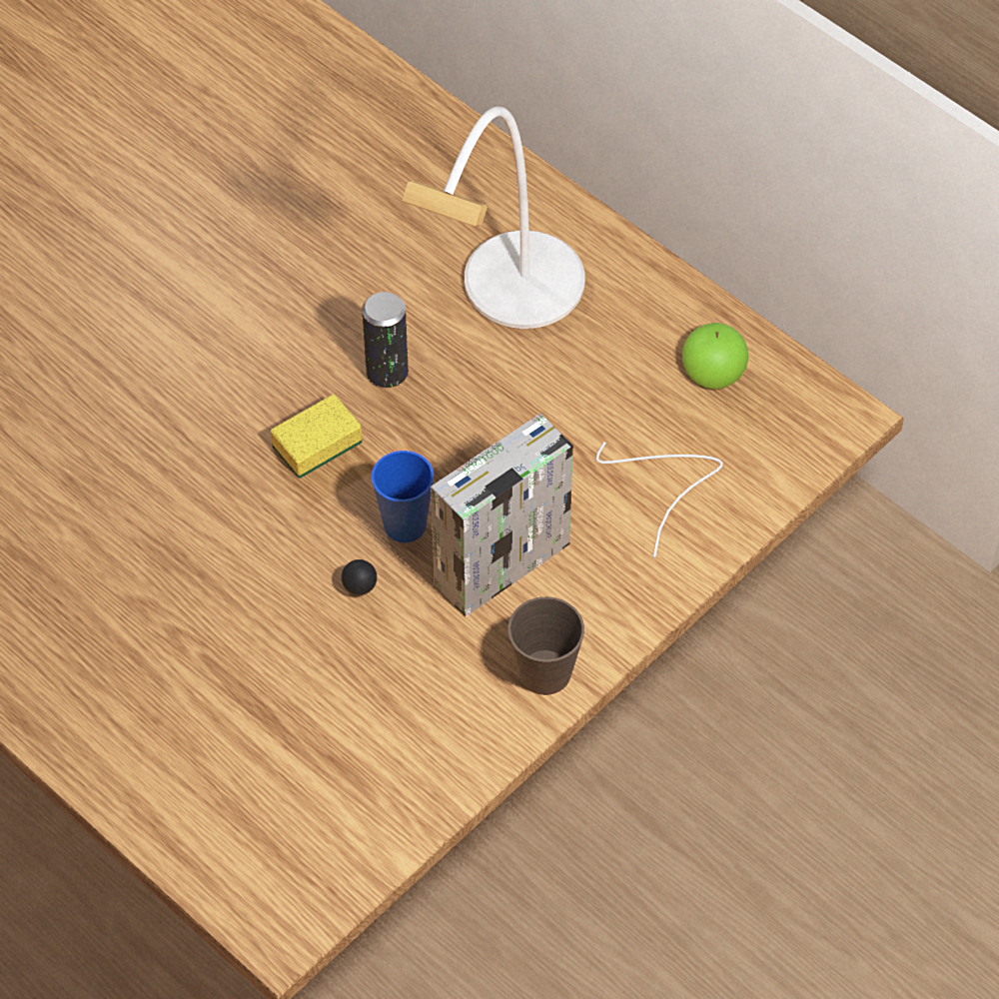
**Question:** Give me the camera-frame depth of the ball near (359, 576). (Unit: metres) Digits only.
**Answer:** 3.34

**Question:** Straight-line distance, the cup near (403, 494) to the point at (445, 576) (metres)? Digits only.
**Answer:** 0.14

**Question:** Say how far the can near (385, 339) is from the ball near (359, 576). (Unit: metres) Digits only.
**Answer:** 0.31

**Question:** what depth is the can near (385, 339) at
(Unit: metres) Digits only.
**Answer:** 3.46

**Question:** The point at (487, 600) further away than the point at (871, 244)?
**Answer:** nope

